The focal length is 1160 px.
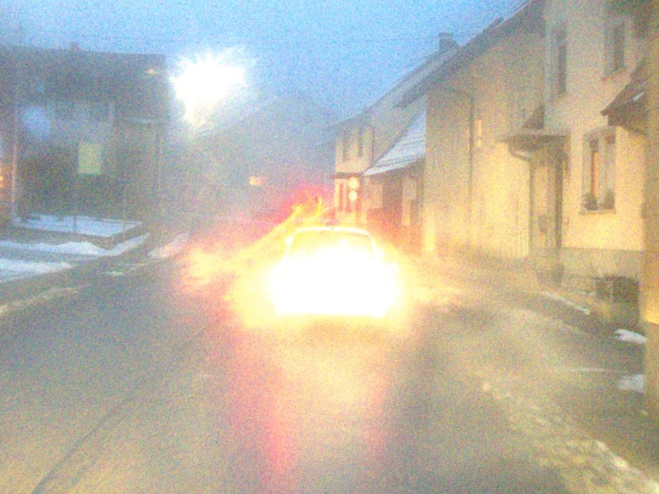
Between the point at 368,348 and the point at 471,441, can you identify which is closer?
the point at 471,441

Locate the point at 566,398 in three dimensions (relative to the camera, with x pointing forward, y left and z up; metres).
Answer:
(9.68, -1.97, -1.20)

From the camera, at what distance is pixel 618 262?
23.3 metres

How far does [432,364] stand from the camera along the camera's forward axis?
12529 mm

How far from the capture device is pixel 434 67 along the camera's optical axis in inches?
2253

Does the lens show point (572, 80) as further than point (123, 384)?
Yes

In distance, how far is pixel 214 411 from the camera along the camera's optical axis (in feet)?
31.4

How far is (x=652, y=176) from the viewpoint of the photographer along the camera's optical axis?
8816mm

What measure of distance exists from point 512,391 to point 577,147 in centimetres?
1693

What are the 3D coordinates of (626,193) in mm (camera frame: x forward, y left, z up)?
(23088, -5923, 1017)

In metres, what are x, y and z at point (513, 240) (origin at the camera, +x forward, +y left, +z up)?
(32.36, -5.12, 0.18)

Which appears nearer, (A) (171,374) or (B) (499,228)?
(A) (171,374)

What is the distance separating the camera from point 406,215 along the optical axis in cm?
4964

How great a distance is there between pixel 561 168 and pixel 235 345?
16.1 meters

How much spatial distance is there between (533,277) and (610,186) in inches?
138

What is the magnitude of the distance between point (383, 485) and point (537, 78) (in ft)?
79.3

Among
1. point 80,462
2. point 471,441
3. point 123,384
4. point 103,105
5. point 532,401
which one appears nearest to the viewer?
point 80,462

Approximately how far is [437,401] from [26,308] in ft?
33.2

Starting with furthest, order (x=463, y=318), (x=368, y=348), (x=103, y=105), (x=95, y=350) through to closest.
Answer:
(x=103, y=105) → (x=463, y=318) → (x=368, y=348) → (x=95, y=350)

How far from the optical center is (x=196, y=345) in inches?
551

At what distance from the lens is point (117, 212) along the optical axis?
57123 millimetres

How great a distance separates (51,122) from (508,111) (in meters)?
37.4

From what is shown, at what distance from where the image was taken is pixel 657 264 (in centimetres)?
889
